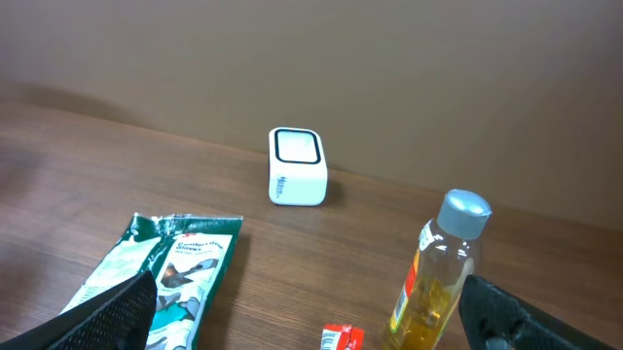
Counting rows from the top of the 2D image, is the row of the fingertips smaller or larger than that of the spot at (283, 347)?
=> smaller
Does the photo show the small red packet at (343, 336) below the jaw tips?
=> yes
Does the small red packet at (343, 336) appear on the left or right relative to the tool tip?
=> right
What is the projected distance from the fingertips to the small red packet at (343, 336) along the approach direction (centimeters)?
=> 10.2
